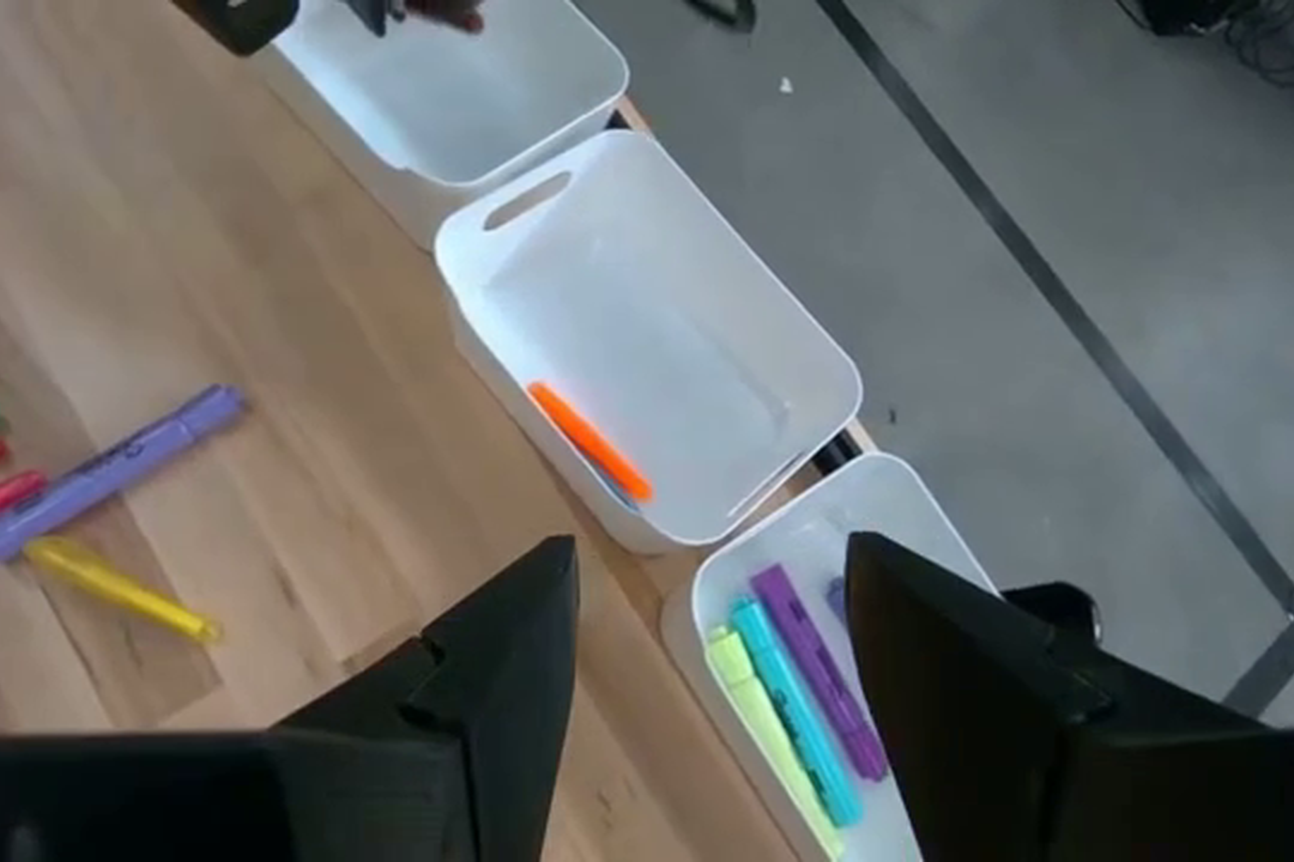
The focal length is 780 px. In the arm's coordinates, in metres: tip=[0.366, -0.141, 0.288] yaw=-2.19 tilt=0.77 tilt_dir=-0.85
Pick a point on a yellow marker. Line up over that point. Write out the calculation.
Yellow marker: at (61, 554)
Where the gripper would land: (534, 695)
Offset right in the image: about -0.213 m
Offset up in the image: about 0.054 m
Image right, in the arm's axes = (cos(yaw), sin(yaw)) = (cos(-2.19), sin(-2.19)) = (-0.580, -0.814)
Image up, in the arm's axes = (-sin(yaw), cos(yaw)) = (0.814, -0.580)
Move = offset right * image right + offset up * image up = -0.213 * (-0.580, -0.814) + 0.054 * (0.814, -0.580) = (0.167, 0.142) m
Target = tip + move = (0.366, -0.141) + (0.167, 0.142) = (0.533, 0.001) m
Distance to move = sqrt(0.167^2 + 0.142^2) = 0.219 m
Already lined up (within 0.02 m)? 0.219 >= 0.02, so no
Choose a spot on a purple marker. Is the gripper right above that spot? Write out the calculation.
Purple marker: at (44, 511)
Where the gripper would land: (534, 695)
Offset right in the image: about -0.220 m
Offset up in the image: about 0.071 m
Image right, in the arm's axes = (cos(yaw), sin(yaw)) = (cos(-2.19), sin(-2.19)) = (-0.580, -0.814)
Image up, in the arm's axes = (-sin(yaw), cos(yaw)) = (0.814, -0.580)
Move = offset right * image right + offset up * image up = -0.220 * (-0.580, -0.814) + 0.071 * (0.814, -0.580) = (0.185, 0.138) m
Target = tip + move = (0.366, -0.141) + (0.185, 0.138) = (0.551, -0.003) m
Distance to move = sqrt(0.185^2 + 0.138^2) = 0.231 m
Lined up (within 0.02 m)? 0.231 >= 0.02, so no
